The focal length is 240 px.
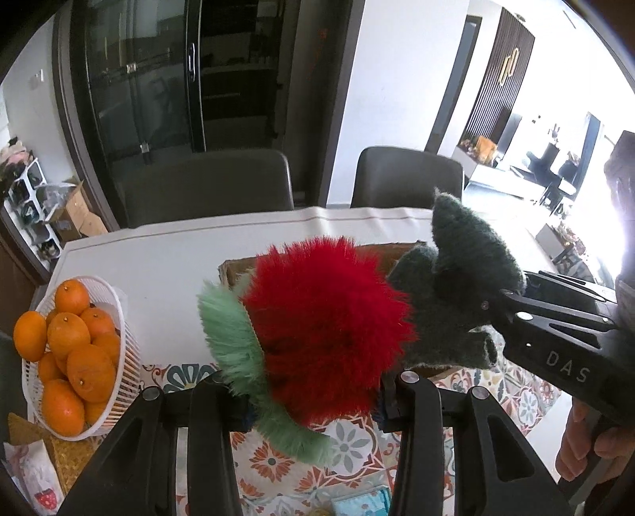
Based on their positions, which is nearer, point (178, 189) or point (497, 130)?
point (178, 189)

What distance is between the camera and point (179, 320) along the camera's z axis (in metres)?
0.329

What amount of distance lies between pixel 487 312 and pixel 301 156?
5.307 feet

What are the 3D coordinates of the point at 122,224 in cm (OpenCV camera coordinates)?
(-139.5, -32.9, 135.1)

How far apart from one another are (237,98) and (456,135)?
2586mm

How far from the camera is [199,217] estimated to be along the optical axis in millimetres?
469

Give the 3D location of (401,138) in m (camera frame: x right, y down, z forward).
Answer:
(0.522, -0.796, 1.257)

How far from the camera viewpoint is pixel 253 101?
2368 mm

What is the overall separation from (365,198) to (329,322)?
54.3cm

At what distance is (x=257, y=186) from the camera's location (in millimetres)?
467

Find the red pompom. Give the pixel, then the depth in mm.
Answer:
(325, 329), 72 mm

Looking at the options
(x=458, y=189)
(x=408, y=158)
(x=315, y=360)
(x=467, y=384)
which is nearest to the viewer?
(x=315, y=360)

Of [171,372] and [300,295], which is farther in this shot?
[171,372]

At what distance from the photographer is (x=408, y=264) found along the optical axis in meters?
0.145

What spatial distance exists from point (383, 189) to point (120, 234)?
63.7cm

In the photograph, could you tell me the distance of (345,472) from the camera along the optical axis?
0.755 feet

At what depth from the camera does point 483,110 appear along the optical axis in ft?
5.761

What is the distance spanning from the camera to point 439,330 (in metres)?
0.129
